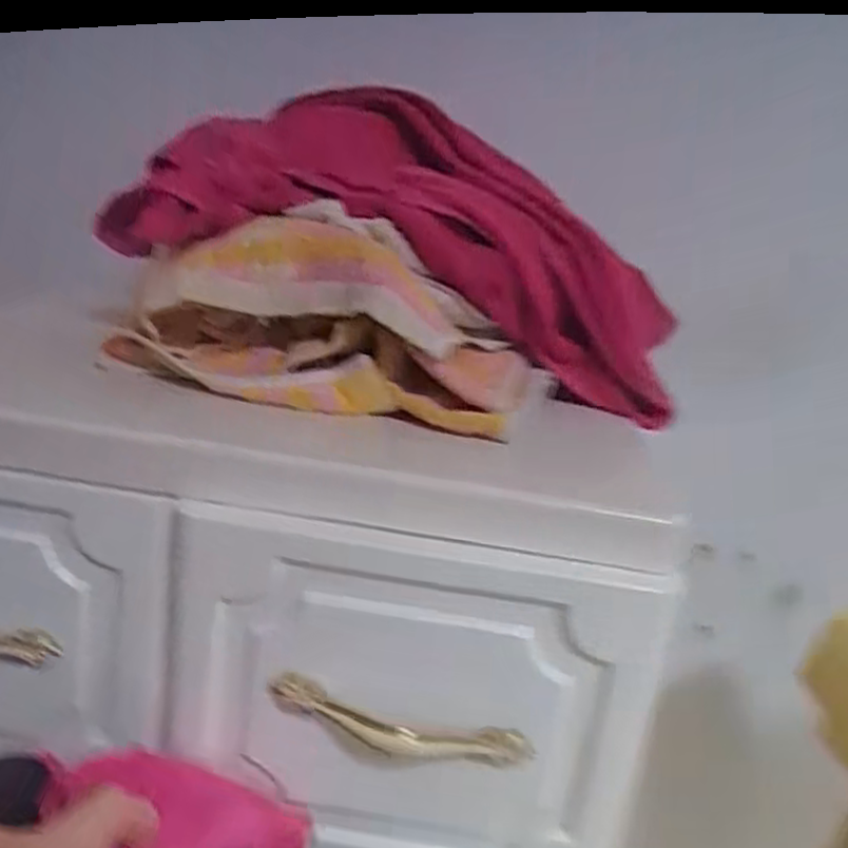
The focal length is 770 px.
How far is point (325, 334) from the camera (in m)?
0.43
